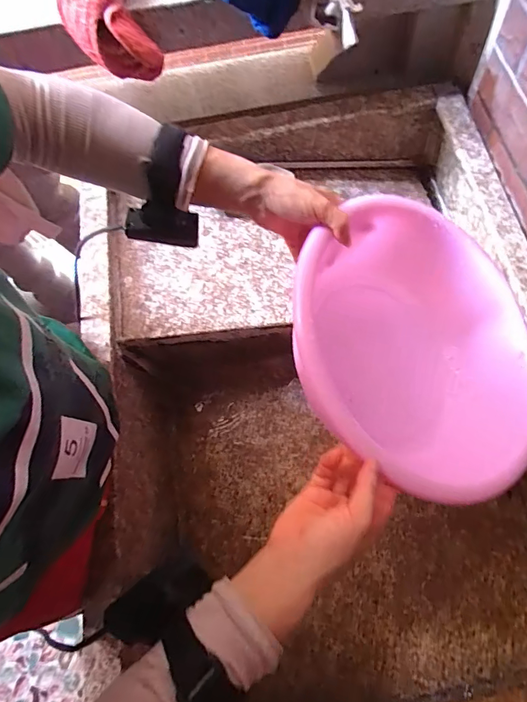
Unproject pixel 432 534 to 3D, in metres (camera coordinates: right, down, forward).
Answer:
(0.260, 0.277, 0.585)

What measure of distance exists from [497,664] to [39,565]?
59.8 cm

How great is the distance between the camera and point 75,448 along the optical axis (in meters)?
0.314

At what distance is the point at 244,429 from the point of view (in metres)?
0.688

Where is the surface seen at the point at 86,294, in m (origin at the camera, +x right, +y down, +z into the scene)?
(-0.231, -0.077, 0.563)

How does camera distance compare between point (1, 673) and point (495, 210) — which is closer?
point (495, 210)

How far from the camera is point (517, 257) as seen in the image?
0.487 meters

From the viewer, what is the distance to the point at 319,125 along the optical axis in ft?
2.013

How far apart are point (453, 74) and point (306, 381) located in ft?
1.859

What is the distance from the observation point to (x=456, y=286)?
0.502 metres

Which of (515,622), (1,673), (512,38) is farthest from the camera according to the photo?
(1,673)

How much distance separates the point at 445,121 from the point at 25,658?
164.1 cm

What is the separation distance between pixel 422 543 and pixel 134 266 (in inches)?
23.47

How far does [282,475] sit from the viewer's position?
0.654 meters

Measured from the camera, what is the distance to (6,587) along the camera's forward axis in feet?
0.872

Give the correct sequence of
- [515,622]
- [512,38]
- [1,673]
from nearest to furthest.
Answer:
[512,38] → [515,622] → [1,673]

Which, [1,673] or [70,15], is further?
[1,673]

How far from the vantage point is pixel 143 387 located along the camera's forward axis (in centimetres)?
62.9

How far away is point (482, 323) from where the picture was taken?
504 mm

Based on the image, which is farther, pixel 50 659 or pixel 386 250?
pixel 50 659

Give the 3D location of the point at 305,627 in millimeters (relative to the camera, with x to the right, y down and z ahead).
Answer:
(64, 394, 572)

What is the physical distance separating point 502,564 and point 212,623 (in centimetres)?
51.0

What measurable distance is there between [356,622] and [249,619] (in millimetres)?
417
